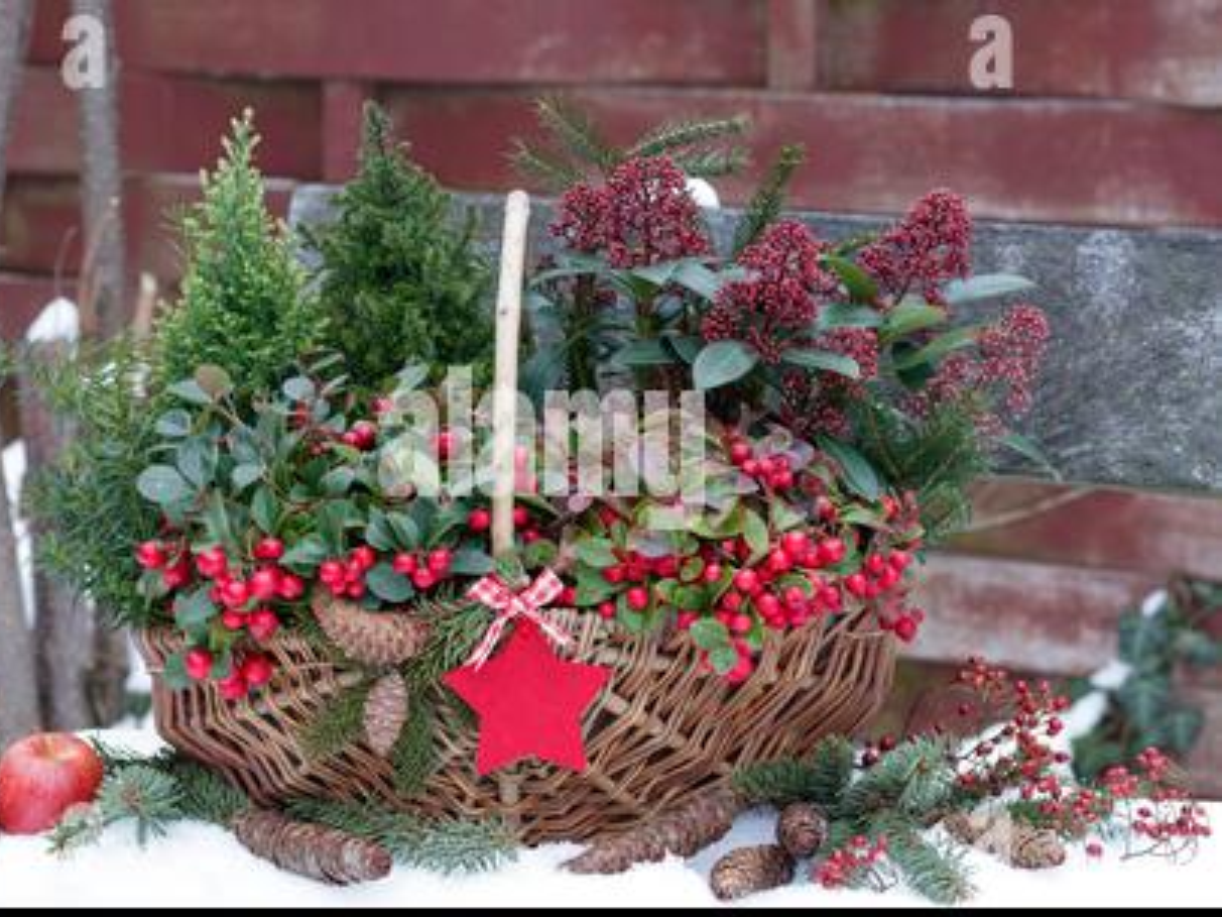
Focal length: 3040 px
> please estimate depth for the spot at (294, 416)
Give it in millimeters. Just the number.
1942
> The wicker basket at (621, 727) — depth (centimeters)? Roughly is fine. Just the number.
189
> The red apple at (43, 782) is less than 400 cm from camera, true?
Yes.
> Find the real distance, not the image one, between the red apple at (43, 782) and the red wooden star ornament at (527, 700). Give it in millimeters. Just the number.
343
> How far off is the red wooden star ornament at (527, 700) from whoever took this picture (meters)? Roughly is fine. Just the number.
1.85
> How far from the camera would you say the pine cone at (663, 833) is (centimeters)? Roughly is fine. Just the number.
193
